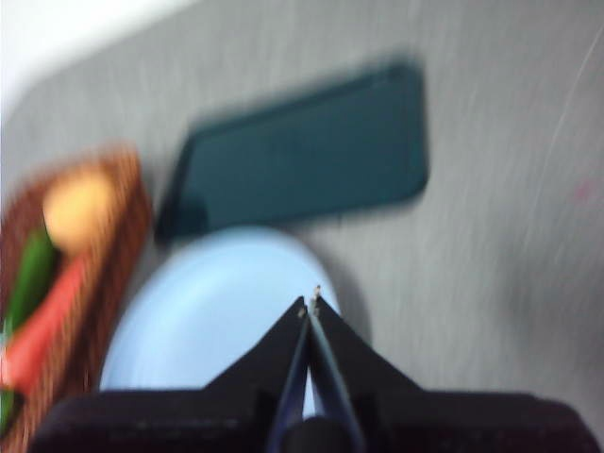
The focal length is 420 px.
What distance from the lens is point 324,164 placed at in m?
0.36

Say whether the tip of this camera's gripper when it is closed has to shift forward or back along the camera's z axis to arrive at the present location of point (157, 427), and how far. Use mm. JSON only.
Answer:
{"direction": "back", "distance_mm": 71}

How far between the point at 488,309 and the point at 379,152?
0.486ft

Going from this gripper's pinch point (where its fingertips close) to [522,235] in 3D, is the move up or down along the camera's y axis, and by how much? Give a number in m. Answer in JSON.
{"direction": "up", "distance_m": 0.023}

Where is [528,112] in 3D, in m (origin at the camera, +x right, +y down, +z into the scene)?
(0.155, -0.080, 0.303)

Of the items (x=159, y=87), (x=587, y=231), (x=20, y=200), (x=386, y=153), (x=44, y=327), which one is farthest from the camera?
(x=159, y=87)

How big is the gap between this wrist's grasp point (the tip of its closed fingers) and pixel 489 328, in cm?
16.1

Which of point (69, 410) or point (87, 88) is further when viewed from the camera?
point (87, 88)

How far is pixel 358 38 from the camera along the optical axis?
43.8cm

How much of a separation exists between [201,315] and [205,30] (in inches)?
18.00

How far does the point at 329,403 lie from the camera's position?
0.09 metres

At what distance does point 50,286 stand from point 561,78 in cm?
49.6

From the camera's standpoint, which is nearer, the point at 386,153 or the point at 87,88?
the point at 386,153

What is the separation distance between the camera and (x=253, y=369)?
3.39 inches

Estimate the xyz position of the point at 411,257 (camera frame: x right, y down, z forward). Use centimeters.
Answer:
(6.9, 2.2, 29.0)

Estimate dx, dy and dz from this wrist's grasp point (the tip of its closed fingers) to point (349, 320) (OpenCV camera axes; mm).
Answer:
(26, 35, 165)

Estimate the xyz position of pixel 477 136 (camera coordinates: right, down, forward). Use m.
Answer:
(0.123, -0.065, 0.313)

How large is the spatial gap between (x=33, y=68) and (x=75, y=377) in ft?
2.69

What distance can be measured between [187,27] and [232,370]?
68.7cm

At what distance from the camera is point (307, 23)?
1.653ft

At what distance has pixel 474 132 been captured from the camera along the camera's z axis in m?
0.32

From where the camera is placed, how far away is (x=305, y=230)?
1.124 feet

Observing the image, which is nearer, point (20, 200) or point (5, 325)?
point (5, 325)

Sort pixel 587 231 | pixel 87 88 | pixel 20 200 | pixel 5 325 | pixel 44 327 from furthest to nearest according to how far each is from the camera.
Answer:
pixel 87 88 → pixel 20 200 → pixel 5 325 → pixel 44 327 → pixel 587 231

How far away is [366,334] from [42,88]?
0.88 meters

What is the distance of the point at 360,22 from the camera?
453 mm

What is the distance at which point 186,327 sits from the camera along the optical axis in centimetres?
35.2
